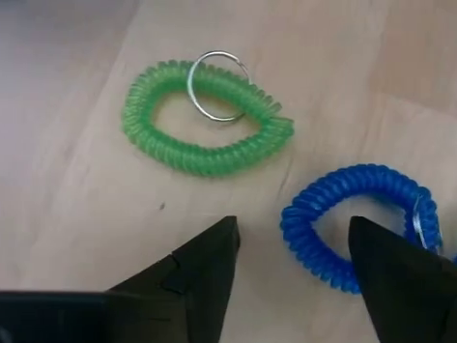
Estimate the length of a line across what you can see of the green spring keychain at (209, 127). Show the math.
Physical size ~ 5.0 cm
Edge pixels: (156, 68), (246, 168)
Size in pixels = sqrt((246 - 156)**2 + (168 - 68)**2) = 135 px
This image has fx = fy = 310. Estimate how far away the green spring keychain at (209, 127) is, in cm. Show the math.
Depth = focal length * physical size / size in pixels = 310 * 5.0 / 135 = 11.5 cm
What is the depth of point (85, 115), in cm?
11.7
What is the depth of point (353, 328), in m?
0.113
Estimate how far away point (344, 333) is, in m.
0.112
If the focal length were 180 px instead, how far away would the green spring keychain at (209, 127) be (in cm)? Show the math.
Depth = focal length * physical size / size in pixels = 180 * 5.0 / 135 = 6.7 cm
